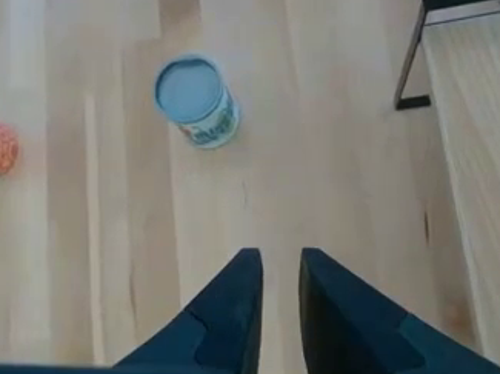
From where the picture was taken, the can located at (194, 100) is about 17.5 inches away.
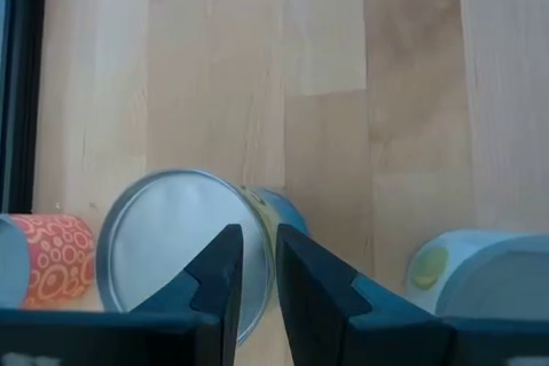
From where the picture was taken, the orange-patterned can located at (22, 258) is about 8.2 inches away.
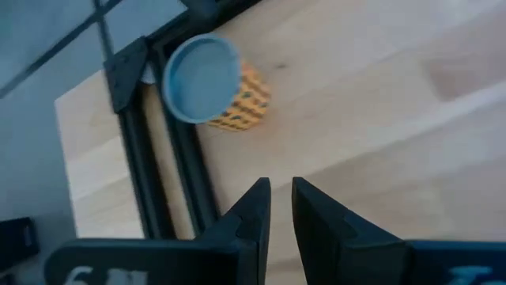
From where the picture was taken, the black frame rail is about 8.8 inches away.
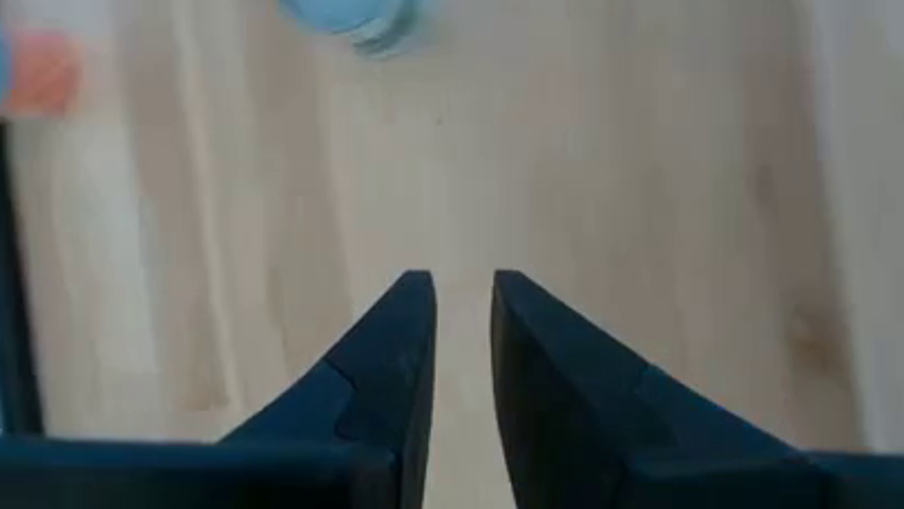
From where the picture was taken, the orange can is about 17.7 inches away.
